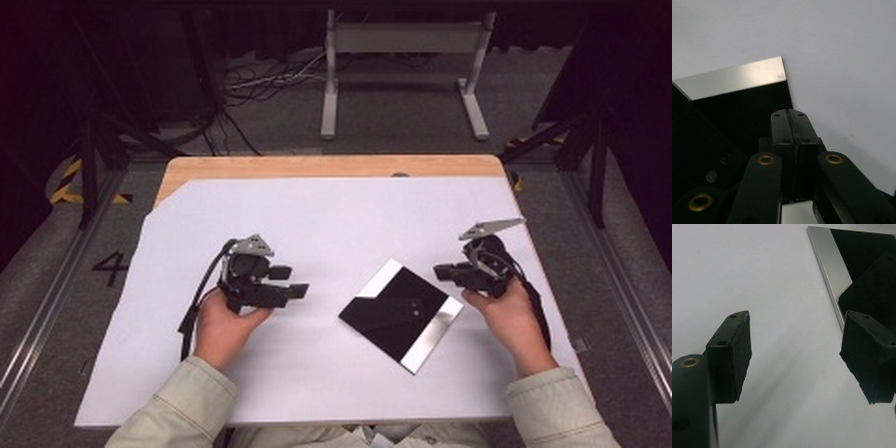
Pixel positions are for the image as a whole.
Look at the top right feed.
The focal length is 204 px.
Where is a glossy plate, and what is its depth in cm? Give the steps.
Pixel: (731, 78)
Edge pixels: (683, 90), (783, 68)
Span in pixels = sqrt((783 - 683)^2 + (90 - 68)^2) = 102 px
True span: about 10.1 cm
Depth = focal length * true span / span in pixels = 204 * 10.1 / 102 = 20.2 cm
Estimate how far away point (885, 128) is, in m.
0.16
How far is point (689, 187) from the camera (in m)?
0.16
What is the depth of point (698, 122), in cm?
17.8
